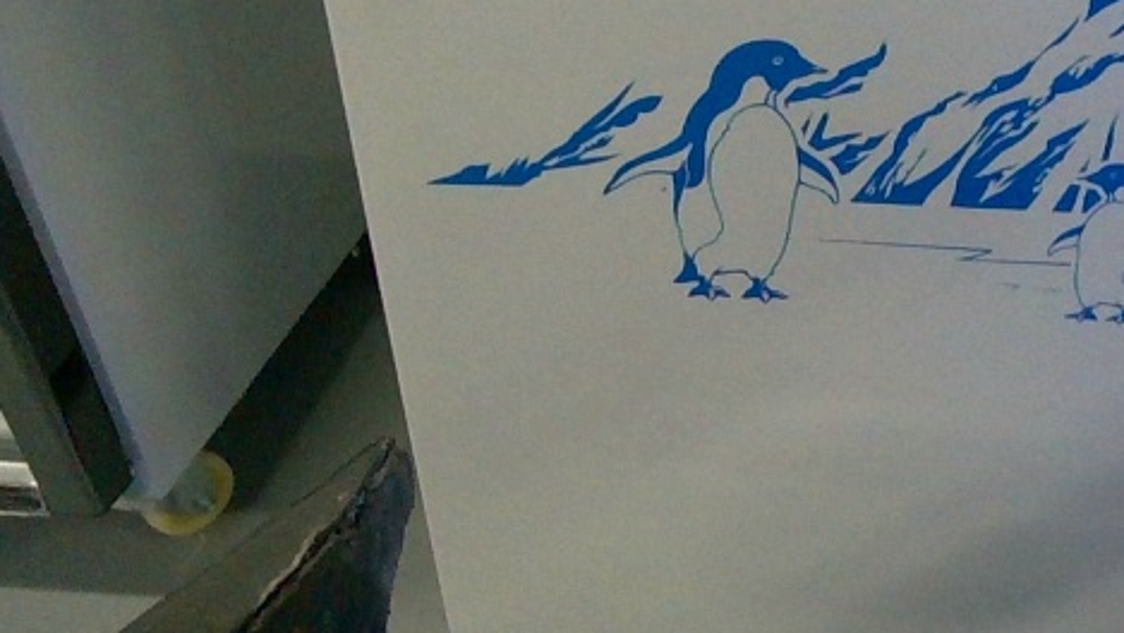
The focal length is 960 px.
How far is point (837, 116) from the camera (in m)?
0.40
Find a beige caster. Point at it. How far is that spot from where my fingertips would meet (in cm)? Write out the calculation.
Where the fingertips would meet: at (787, 481), depth ≈ 10.2 cm
Beige caster: at (188, 499), depth ≈ 73.9 cm
Forward = object depth − fingertip depth = 73.9 − 10.2 = 63.7 cm
Right of the fingertips ≈ -41.1 cm
Down from the fingertips ≈ 15.0 cm
Distance = √(forward² + right² + down²) = √(63.7² + (-41.1)² + 15.0²) = 77.3 cm
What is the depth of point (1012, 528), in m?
0.51
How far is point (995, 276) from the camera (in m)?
0.43
